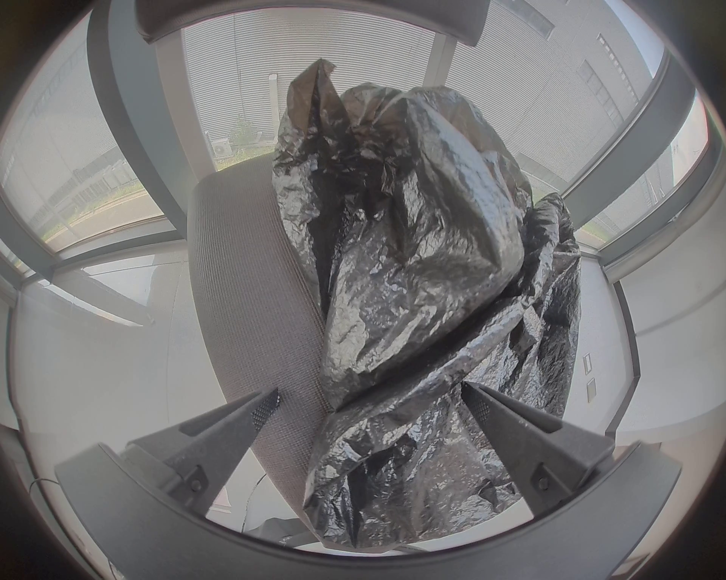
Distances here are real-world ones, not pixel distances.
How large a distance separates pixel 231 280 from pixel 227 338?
40mm

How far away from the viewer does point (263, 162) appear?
0.530 feet

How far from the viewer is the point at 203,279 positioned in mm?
117

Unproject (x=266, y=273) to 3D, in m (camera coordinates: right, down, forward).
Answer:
(-0.066, -0.012, 0.125)

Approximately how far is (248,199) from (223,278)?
0.241 ft

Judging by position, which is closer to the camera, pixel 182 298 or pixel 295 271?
pixel 295 271

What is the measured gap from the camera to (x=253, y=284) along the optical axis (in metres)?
0.121

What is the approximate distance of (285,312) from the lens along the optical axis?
0.118 m

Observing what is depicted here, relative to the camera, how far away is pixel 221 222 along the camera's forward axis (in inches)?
5.14

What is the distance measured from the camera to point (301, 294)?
0.123m

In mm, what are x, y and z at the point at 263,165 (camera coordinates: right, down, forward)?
(-99, -124, 160)

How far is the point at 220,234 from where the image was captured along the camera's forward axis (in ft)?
0.418

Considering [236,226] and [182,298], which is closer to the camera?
[236,226]

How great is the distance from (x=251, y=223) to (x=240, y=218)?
0.011 m

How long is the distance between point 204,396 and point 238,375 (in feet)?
1.734

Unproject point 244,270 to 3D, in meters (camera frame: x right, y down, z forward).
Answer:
(-0.082, -0.014, 0.123)

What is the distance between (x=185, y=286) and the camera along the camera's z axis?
499 mm

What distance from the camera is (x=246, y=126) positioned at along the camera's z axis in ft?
1.160

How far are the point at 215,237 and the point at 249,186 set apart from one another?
2.26 inches
